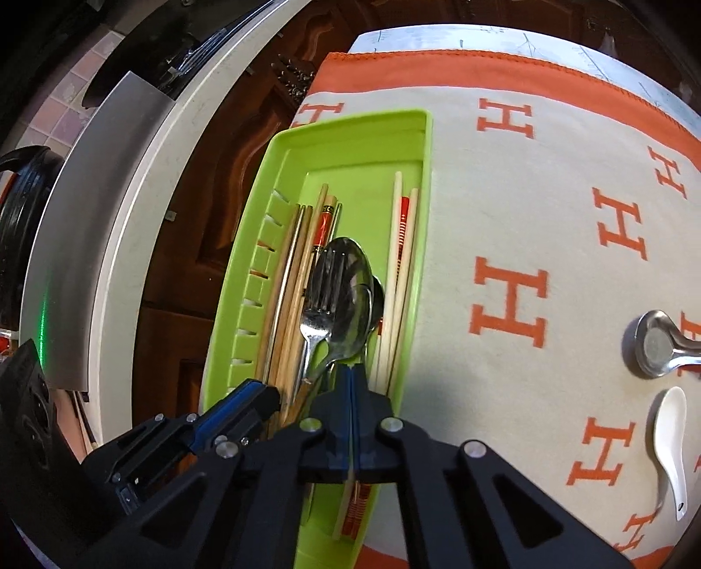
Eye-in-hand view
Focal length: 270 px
<question>Could you estimate how far point column 240, row 201 is from the camera?
A. 0.686 m
B. 0.311 m
C. 0.462 m</question>
<answer>B. 0.311 m</answer>
<question>how far is it point column 251, row 364 to point column 240, row 201
A. 0.109 m
B. 0.024 m
C. 0.052 m
D. 0.232 m</question>
<answer>D. 0.232 m</answer>
<question>Which one's nearer, point column 501, row 347 or point column 398, row 172?
A. point column 501, row 347
B. point column 398, row 172</question>
<answer>A. point column 501, row 347</answer>
<question>How far back from the lens is point column 367, row 207?
A. 0.122 m
B. 0.177 m</question>
<answer>B. 0.177 m</answer>
<question>In this picture, how far from the camera is point column 408, row 215?
A. 1.067 m
B. 0.567 m
C. 0.160 m
D. 0.302 m</question>
<answer>C. 0.160 m</answer>
<question>From this vantage point, how far off is point column 314, row 504?
A. 0.068 m
B. 0.100 m
C. 0.148 m</question>
<answer>C. 0.148 m</answer>
